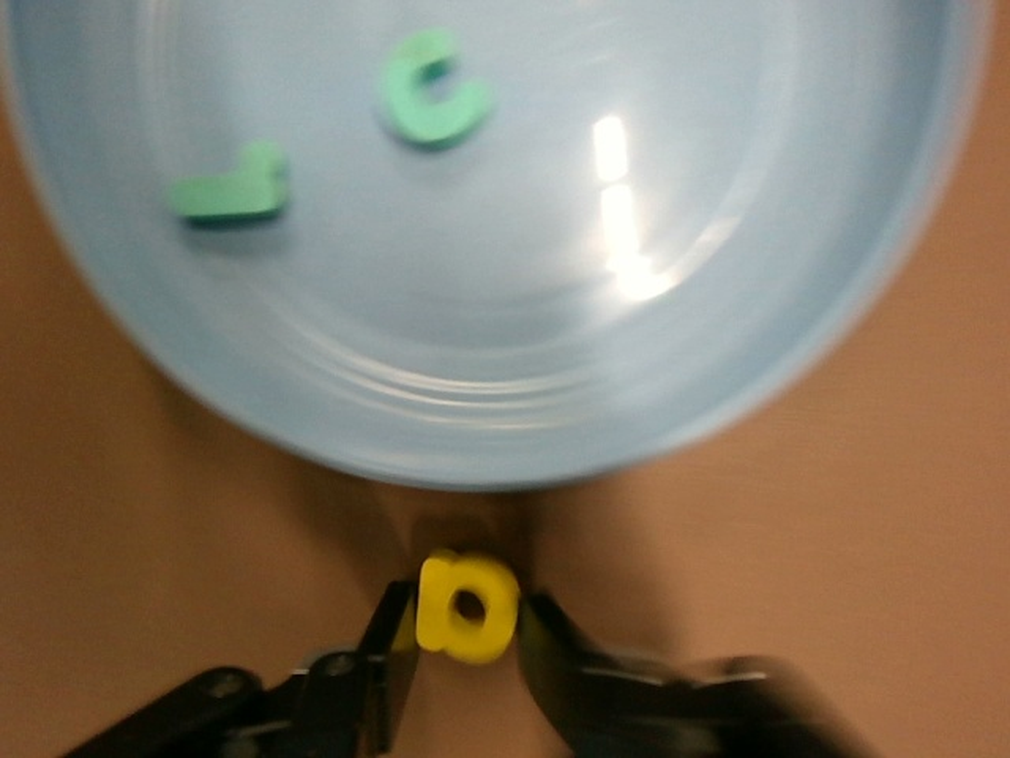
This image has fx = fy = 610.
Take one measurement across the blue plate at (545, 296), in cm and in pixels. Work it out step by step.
True size ≈ 17.2 cm
Edge pixels: (68, 244), (909, 244)
Size in pixels = 909 - 68 = 841 px
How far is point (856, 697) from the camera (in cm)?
15.5
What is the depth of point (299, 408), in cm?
13.3
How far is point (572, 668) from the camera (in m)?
0.115
